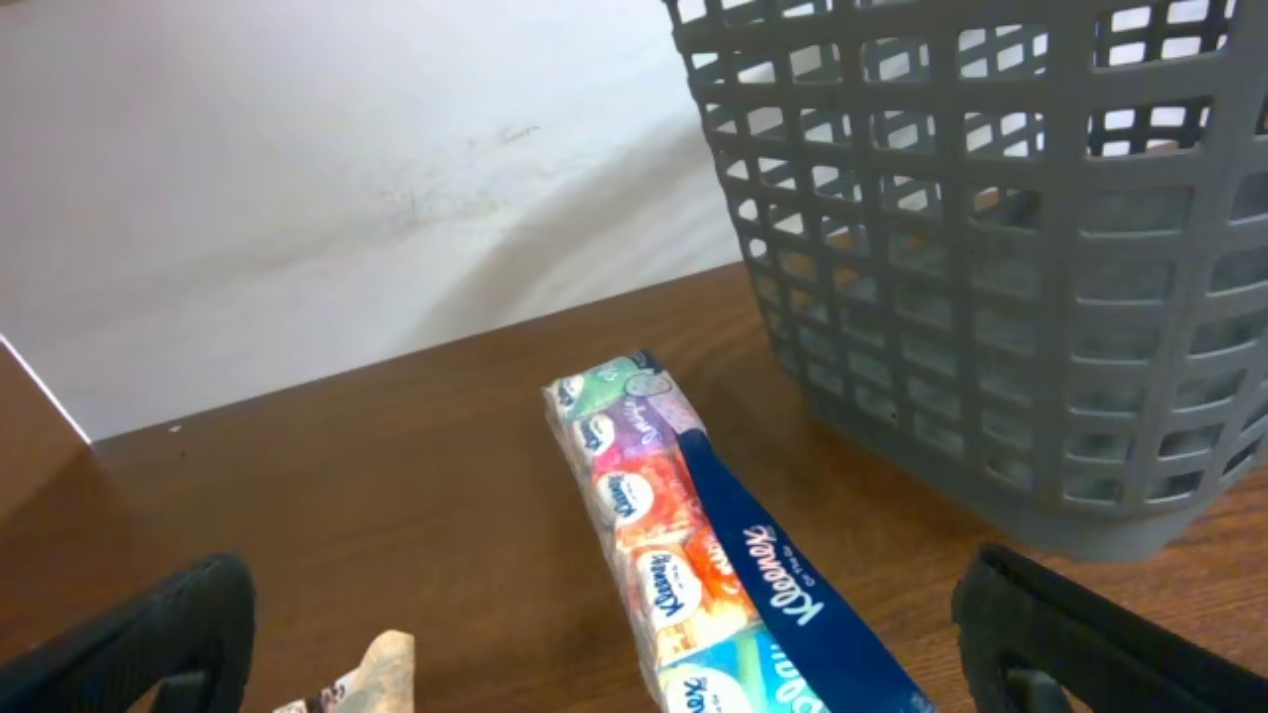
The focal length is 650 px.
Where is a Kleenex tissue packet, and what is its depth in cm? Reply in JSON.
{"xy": [759, 644], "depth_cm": 21.4}
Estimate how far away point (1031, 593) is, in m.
0.079
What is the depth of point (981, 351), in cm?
24.3
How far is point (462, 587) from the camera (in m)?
0.352
